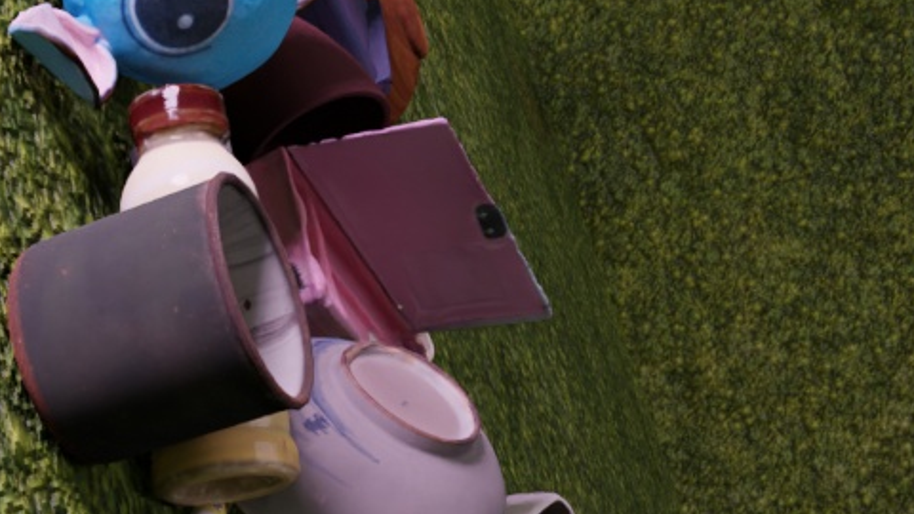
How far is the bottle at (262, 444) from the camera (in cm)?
68.4
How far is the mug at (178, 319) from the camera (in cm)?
61.5
